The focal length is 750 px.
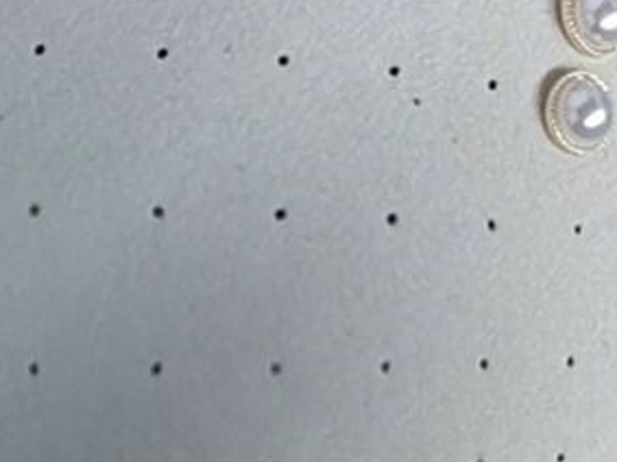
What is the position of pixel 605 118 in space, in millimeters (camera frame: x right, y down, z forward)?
(41, -16, 99)

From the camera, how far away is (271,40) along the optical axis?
0.089 metres

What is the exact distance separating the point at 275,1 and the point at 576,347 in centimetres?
6.2

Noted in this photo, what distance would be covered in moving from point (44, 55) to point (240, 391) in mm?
46

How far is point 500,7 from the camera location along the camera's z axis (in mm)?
98

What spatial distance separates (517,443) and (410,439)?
0.055ft

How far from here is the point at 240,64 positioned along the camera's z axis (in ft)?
0.288

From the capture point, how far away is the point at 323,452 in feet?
0.299

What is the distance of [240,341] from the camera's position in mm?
88

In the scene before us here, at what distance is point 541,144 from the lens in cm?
10.0

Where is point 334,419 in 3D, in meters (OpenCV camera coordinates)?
(0.003, 0.023, 0.091)

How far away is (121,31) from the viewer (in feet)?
0.275

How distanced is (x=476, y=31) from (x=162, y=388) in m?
0.061

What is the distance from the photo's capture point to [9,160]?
0.264 feet

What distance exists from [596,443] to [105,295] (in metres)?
0.073

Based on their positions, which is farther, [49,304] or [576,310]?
[576,310]

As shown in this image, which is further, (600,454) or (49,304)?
(600,454)

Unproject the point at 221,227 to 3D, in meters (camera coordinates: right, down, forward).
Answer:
(-0.010, 0.000, 0.087)

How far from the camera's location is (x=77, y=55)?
8.2cm

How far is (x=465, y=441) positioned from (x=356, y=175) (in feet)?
0.125
